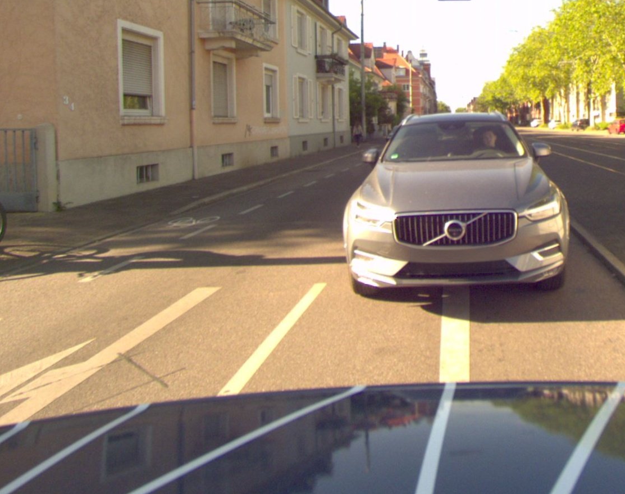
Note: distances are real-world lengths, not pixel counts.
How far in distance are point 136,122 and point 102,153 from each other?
3.77ft

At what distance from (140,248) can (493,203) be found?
5966 millimetres

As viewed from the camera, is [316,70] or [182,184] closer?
[182,184]

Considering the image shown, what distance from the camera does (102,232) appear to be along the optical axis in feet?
32.1

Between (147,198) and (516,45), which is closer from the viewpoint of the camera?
(147,198)

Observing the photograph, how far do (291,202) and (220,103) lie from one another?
21.9ft

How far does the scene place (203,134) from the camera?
51.5ft

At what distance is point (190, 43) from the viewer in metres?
14.3

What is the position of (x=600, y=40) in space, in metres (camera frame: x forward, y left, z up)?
(38.87, -25.46, 17.84)

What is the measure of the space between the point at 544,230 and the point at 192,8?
43.7 ft

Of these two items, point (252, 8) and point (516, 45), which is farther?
point (516, 45)

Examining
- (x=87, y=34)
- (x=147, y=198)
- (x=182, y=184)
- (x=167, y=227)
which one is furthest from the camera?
(x=182, y=184)

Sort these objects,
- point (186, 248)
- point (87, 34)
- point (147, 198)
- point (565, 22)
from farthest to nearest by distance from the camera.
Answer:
point (565, 22), point (147, 198), point (87, 34), point (186, 248)

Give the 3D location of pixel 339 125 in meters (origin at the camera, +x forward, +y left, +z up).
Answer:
(31.55, -1.67, 7.35)

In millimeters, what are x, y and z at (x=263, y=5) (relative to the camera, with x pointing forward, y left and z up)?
(19184, 1923, 9043)

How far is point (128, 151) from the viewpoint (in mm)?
12617

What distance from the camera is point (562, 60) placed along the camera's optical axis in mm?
59913

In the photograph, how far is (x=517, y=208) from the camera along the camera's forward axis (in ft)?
12.5

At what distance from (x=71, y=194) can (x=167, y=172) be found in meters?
3.13

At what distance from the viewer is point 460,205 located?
3921mm

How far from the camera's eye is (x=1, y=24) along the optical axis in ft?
34.0

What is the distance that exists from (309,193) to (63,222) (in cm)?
502

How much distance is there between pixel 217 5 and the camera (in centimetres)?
1442
